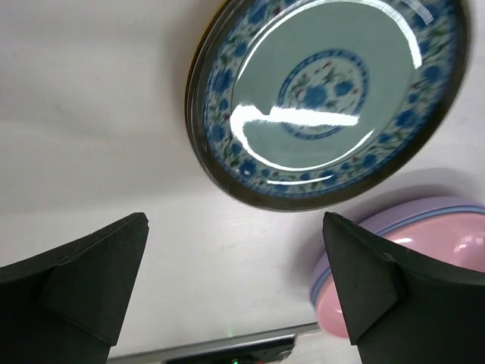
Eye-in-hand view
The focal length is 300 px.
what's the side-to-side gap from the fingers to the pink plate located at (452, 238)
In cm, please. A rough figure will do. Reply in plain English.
With respect to the gripper tips, the lateral displacement of the pink plate located at (452, 238) is 22cm right.
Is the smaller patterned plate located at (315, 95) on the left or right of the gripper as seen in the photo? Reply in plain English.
To bring the tool in line with the smaller patterned plate located at (315, 95), nudge it right.
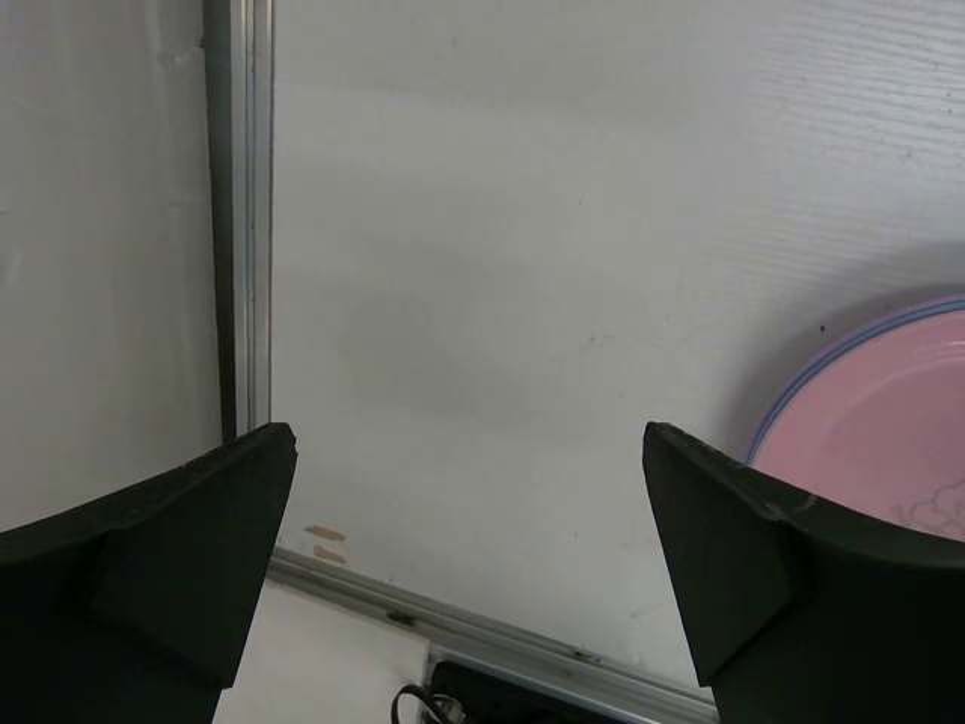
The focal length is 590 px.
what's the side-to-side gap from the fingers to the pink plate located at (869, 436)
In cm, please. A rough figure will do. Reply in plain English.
With respect to the gripper tips, the lateral displacement of the pink plate located at (869, 436) is 18cm right.
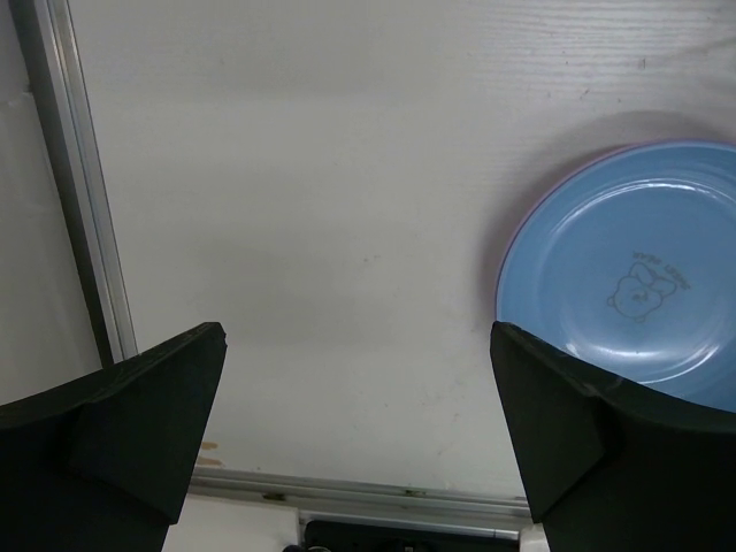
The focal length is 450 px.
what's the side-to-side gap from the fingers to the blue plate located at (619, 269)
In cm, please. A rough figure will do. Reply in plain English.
With respect to the gripper tips, the lateral displacement of the blue plate located at (619, 269) is 17cm right.
